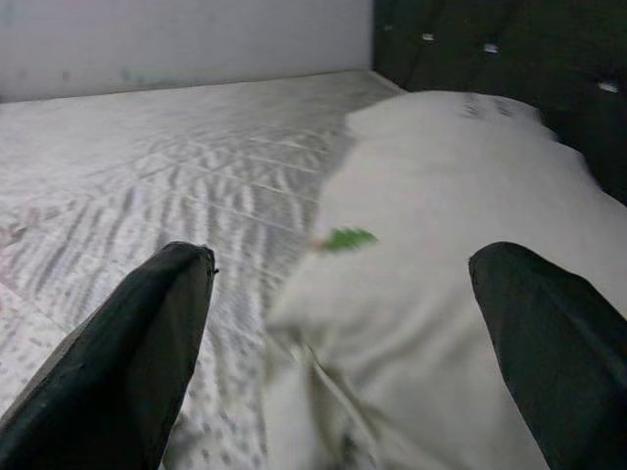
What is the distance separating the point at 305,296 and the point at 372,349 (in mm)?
65

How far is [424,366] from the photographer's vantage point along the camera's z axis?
280 millimetres

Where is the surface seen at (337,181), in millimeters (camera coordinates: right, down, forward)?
(27, -59, 452)

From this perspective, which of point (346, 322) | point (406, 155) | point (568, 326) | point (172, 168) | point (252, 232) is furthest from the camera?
point (172, 168)

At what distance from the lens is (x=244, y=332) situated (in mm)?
428

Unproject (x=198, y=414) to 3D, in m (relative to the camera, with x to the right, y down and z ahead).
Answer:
(-0.102, 0.160, 0.352)

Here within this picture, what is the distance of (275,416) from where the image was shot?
30.6cm

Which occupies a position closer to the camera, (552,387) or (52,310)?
(552,387)

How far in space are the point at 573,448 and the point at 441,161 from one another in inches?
13.84

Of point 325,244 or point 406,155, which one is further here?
point 406,155

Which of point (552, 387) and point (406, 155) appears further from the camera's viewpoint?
point (406, 155)

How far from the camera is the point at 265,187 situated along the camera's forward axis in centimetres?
70.7

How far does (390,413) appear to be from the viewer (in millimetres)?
294

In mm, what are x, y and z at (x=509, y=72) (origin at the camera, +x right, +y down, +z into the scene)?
(361, -296, 732)

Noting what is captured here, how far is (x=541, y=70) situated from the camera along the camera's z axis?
2.172 feet

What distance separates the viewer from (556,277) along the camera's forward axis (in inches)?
3.05

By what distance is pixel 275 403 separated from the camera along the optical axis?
31.2 cm

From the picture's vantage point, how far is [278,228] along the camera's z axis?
597mm

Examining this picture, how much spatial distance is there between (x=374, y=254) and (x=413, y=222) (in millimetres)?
46

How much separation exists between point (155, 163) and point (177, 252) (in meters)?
0.80

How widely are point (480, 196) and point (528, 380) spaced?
0.29m

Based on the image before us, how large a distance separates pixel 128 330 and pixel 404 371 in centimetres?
25.4

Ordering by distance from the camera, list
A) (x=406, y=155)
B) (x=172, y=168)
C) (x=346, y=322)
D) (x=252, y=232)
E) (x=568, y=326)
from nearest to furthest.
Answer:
(x=568, y=326) → (x=346, y=322) → (x=406, y=155) → (x=252, y=232) → (x=172, y=168)
